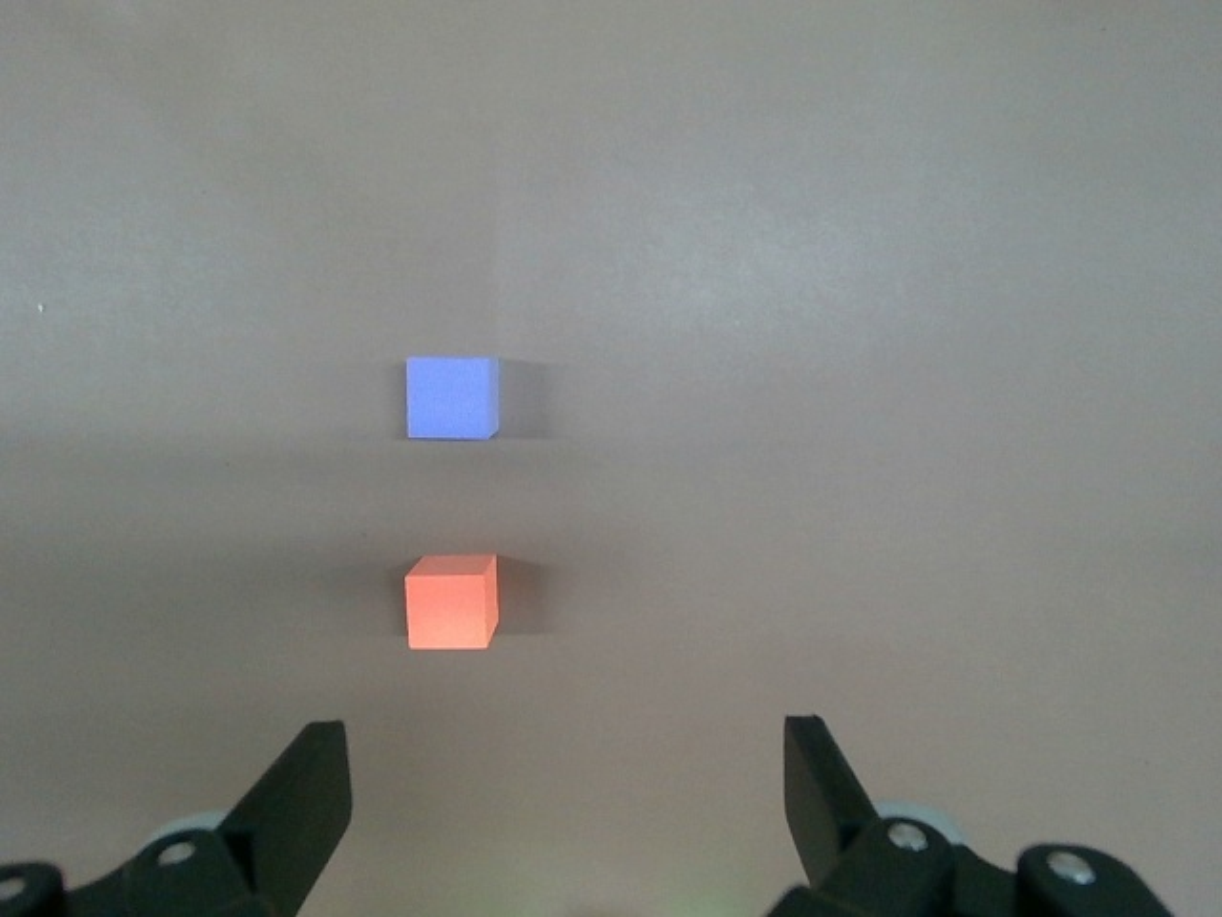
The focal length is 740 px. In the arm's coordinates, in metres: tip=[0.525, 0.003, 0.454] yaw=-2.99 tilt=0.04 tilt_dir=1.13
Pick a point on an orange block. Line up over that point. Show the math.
Orange block: pixel (447, 587)
Going straight down, the gripper lands at: (609, 452)
Gap right in the image ≈ -0.125 m
Gap up in the image ≈ -0.096 m
Image right, in the arm's axes = (cos(yaw), sin(yaw)) = (cos(-2.99), sin(-2.99)) = (-0.989, -0.151)
Image up, in the arm's axes = (-sin(yaw), cos(yaw)) = (0.151, -0.989)
Move = gap right × image right + gap up × image up = -0.125 × (-0.989, -0.151) + (-0.096) × (0.151, -0.989) = (0.109, 0.114) m
Target = tip + move = (0.525, 0.003) + (0.109, 0.114) = (0.634, 0.117) m
Length of the move = √(0.109² + 0.114²) = 0.158 m
Lined up already (within 0.02 m)? 0.158 ≥ 0.02, so no
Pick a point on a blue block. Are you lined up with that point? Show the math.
Blue block: pixel (451, 390)
Going straight down, the gripper lands at: (609, 452)
Gap right in the image ≈ -0.115 m
Gap up in the image ≈ 0.056 m
Image right, in the arm's axes = (cos(yaw), sin(yaw)) = (cos(-2.99), sin(-2.99)) = (-0.989, -0.151)
Image up, in the arm's axes = (-sin(yaw), cos(yaw)) = (0.151, -0.989)
Move = gap right × image right + gap up × image up = -0.115 × (-0.989, -0.151) + 0.056 × (0.151, -0.989) = (0.122, -0.038) m
Target = tip + move = (0.525, 0.003) + (0.122, -0.038) = (0.647, -0.035) m
Length of the move = √(0.122² + (-0.038)²) = 0.128 m
Lined up (within 0.02 m)? 0.128 ≥ 0.02, so no
